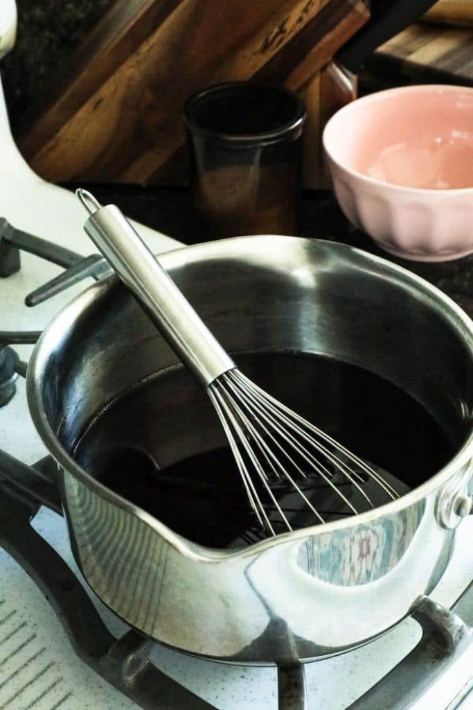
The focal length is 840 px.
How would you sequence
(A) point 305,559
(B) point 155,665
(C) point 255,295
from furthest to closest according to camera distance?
(C) point 255,295, (B) point 155,665, (A) point 305,559

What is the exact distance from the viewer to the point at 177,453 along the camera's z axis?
404 millimetres

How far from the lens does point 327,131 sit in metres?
0.58

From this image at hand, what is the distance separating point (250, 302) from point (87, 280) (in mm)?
178

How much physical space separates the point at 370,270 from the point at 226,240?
0.24 ft

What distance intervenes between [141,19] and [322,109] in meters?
0.14

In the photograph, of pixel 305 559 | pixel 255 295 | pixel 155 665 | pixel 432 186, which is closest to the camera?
pixel 305 559

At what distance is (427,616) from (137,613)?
4.5 inches

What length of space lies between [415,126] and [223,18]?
0.16m

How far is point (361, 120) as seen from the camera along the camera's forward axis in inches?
23.7

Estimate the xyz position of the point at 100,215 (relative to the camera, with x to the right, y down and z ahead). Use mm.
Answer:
(-59, -61, 368)

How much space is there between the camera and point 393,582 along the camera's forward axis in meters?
0.29

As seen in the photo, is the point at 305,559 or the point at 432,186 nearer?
the point at 305,559

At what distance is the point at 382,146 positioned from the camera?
0.62 m

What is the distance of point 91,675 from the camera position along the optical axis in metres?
0.34

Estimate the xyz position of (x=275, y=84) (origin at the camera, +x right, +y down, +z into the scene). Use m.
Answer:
(0.03, -0.18, 0.58)

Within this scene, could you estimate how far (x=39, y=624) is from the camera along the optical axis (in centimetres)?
36

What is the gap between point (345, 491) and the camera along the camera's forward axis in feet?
1.22

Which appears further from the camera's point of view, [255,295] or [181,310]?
[255,295]

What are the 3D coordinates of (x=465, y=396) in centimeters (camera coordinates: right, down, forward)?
(10, 2, 35)

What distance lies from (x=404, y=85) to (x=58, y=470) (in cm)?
49

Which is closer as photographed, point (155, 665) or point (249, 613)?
point (249, 613)

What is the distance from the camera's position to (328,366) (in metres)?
0.43
